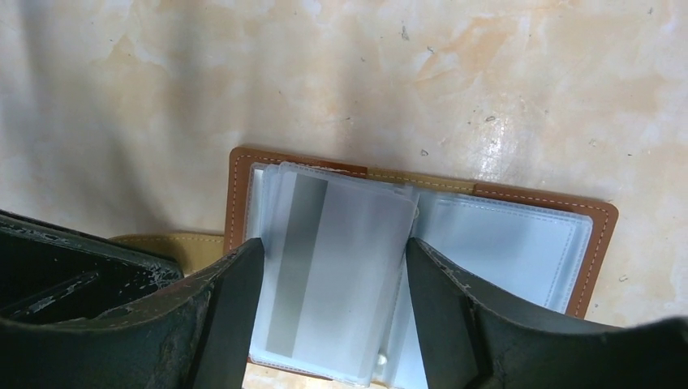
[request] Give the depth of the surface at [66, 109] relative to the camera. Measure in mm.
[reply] 149 mm
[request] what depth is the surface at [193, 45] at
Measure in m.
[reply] 0.139 m
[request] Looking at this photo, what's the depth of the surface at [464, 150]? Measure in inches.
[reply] 5.6 in
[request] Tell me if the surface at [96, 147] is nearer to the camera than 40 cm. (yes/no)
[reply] yes
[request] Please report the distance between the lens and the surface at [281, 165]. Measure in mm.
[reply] 145 mm
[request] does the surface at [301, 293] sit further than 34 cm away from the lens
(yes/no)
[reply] no
